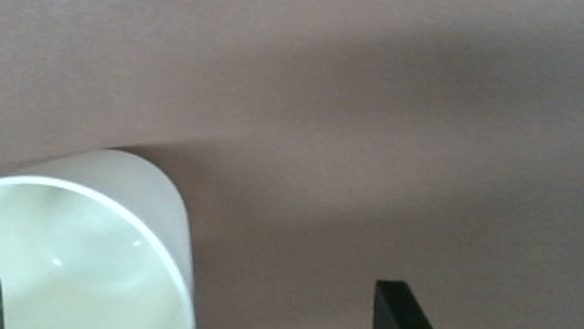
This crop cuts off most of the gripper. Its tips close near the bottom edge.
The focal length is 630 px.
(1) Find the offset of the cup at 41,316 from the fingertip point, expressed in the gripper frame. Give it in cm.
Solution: left by 5.0, then down by 1.8, then forward by 3.7
